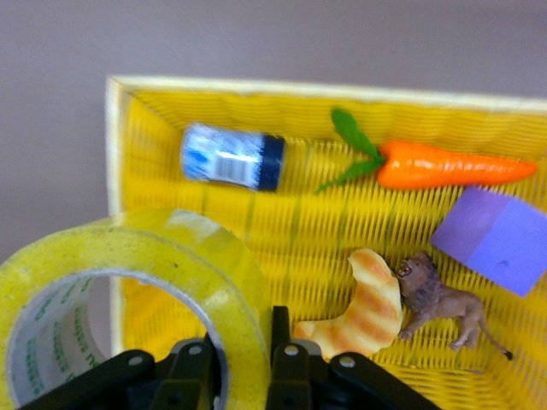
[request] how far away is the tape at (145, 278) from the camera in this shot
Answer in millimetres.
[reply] About 110 mm.
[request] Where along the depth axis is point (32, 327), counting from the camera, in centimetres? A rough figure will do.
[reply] About 12 cm.
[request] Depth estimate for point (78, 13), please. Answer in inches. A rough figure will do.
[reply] About 12 in.
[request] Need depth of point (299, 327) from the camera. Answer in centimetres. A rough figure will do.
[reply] About 32 cm.
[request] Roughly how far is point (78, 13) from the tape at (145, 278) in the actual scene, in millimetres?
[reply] About 304 mm.
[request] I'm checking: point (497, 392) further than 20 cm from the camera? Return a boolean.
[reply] True
